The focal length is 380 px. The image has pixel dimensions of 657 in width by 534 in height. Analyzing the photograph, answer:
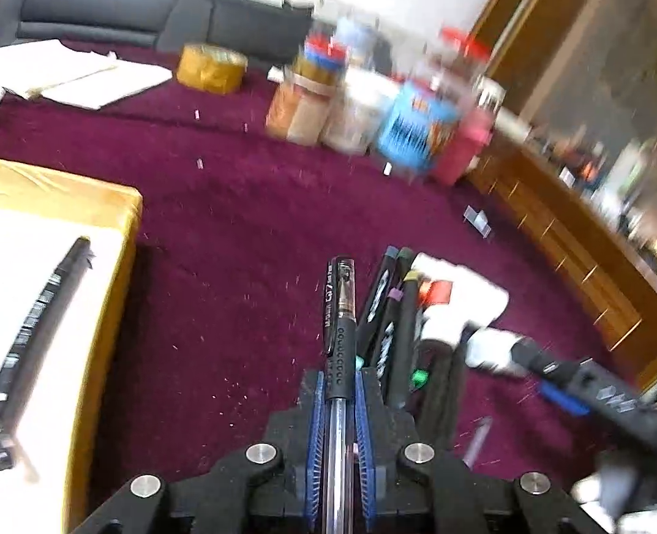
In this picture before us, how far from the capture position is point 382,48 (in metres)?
1.437

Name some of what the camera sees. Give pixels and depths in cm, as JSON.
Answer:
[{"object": "yellow box", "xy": [111, 199], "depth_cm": 20.2}, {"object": "tape roll", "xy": [209, 65], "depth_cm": 47.7}, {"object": "wooden cabinet", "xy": [570, 236], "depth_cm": 92.5}, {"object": "black gel pen", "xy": [338, 322], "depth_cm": 13.9}]

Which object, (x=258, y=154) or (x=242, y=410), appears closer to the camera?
(x=242, y=410)

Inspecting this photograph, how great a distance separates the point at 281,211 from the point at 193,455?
22.9cm

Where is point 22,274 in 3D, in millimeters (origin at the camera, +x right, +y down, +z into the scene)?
(-176, 2, 165)

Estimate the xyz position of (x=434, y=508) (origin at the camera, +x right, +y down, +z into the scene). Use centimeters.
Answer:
(2.0, 4.5, 5.8)

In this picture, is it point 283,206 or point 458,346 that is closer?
point 458,346

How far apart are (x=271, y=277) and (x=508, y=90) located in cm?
156.5

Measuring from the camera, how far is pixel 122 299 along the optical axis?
0.183 m

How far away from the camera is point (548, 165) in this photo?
3.395 feet

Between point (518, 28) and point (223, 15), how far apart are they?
1171mm

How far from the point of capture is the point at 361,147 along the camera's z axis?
516 millimetres

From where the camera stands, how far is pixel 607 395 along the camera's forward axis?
0.158m

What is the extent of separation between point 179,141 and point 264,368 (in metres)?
0.265

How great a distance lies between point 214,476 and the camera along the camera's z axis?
2.70 inches

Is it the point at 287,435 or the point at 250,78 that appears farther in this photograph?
the point at 250,78

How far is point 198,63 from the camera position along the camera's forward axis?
475 mm

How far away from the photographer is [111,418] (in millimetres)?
145
